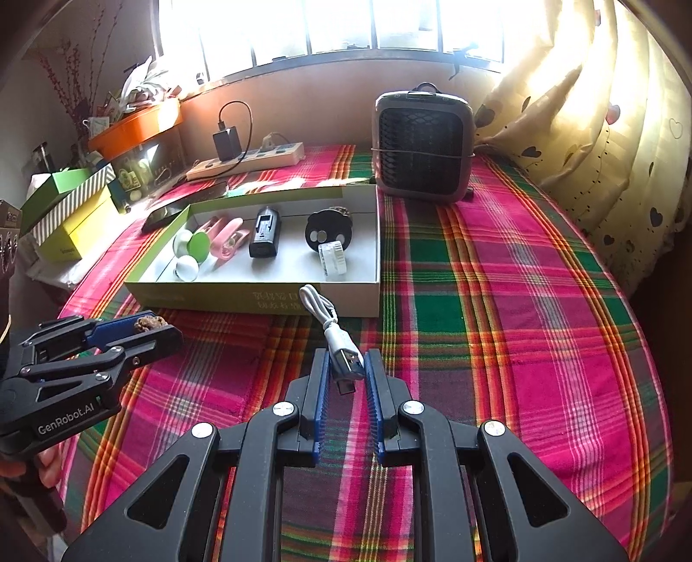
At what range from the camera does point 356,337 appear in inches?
7.12

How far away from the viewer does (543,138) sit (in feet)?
1.13

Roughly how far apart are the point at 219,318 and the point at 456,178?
0.909 ft

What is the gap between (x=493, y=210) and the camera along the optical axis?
0.950 ft

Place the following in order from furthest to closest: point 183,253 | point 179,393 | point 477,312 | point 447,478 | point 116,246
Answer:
point 116,246 → point 183,253 → point 477,312 → point 179,393 → point 447,478

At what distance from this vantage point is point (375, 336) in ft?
0.59

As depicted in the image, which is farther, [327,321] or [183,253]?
[183,253]

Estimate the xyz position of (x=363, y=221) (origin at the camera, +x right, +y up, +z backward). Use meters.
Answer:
(0.021, 0.072, -0.274)

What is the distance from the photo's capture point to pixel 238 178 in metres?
0.44

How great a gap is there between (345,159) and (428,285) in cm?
33.3

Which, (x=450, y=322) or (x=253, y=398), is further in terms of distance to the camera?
(x=450, y=322)

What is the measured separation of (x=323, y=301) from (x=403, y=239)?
0.14m

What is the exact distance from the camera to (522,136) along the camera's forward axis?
0.36 metres

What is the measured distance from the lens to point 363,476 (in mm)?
117

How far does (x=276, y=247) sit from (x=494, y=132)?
1.537 ft

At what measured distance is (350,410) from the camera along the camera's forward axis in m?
0.15

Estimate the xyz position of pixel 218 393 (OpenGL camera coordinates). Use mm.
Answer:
(-85, -70, -157)
